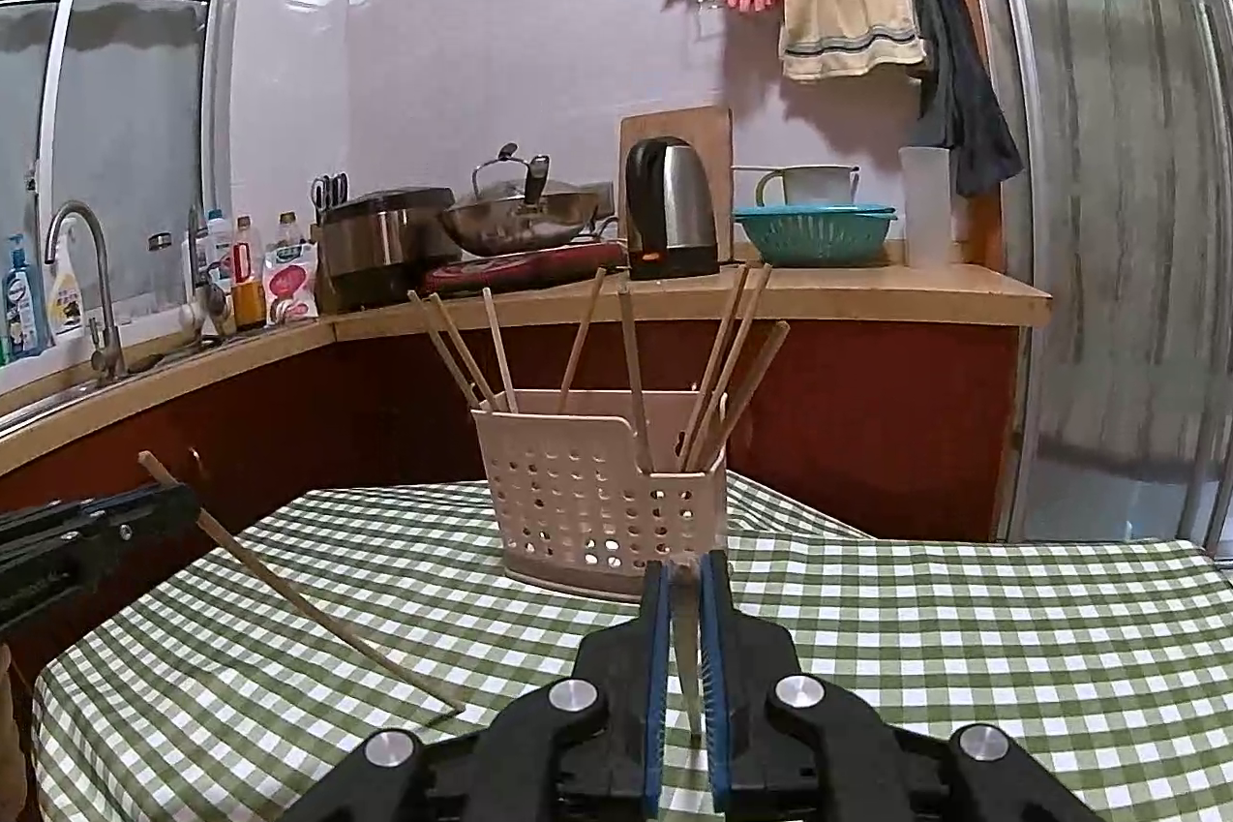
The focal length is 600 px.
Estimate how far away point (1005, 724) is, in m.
0.272
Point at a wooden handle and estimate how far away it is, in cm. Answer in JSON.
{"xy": [212, 527], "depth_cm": 18.4}
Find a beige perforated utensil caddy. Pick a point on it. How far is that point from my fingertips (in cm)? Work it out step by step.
Where the fingertips would meet: at (685, 594), depth: about 12.9 cm
Beige perforated utensil caddy: at (583, 522), depth: about 42.4 cm
Forward = object depth - fingertip depth = 42.4 - 12.9 = 29.5 cm
Right of the fingertips: about -7.2 cm
Down from the fingertips: about 3.0 cm
Total distance = sqrt(forward^2 + right^2 + down^2) = sqrt(29.5^2 + (-7.2)^2 + 3.0^2) = 30.5 cm
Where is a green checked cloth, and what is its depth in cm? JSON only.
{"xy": [1131, 671], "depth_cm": 28.0}
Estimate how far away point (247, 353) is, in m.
0.764
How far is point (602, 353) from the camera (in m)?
0.803
